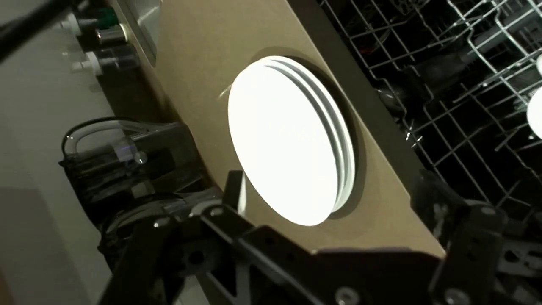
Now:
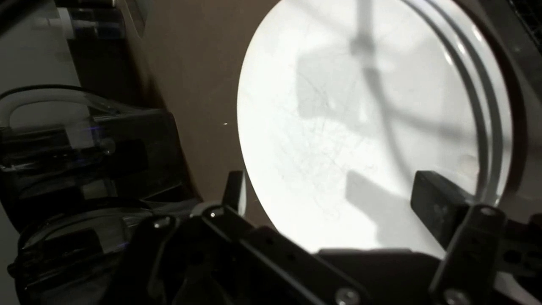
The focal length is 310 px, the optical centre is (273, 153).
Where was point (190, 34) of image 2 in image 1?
[192, 70]
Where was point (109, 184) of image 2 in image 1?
[149, 184]
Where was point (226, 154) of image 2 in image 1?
[230, 153]
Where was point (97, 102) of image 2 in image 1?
[131, 125]
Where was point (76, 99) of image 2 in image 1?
[117, 126]
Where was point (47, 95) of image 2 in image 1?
[98, 127]
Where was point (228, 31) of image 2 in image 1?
[218, 71]
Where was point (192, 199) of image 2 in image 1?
[212, 187]
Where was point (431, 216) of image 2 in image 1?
on the gripper
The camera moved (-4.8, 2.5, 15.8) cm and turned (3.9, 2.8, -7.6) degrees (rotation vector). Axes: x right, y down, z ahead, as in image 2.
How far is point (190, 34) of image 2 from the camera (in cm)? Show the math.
In image 1: (192, 70)
Lens distortion: small
With the camera's turn undone = (192, 70) rotated by (-3.9, -2.8, 7.6) degrees = (187, 80)
Parallax in y = 80 - 34 = 46 px
Pixels from centre = 80 - 153 = -73 px
Depth = (focal length · move down - pixels from centre · move ahead) / parallax = (310 · 2.5 - (-73) · 15.8) / 46 = (775 - (-1153.4)) / 46 = 1928.4 / 46 = 41.9 cm
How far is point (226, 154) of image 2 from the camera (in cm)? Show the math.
In image 1: (230, 153)
Lens distortion: small
With the camera's turn undone = (230, 153) rotated by (-3.9, -2.8, 7.6) degrees = (213, 167)
Parallax in x = 213 - 226 = -13 px
Pixels from centre = 213 - 273 = -60 px
Depth = (focal length · move right - pixels from centre · move ahead) / parallax = (310 · (-4.8) - (-60) · 15.8) / (-13) = (-1488 - (-948)) / (-13) = -540 / (-13) = 41.5 cm
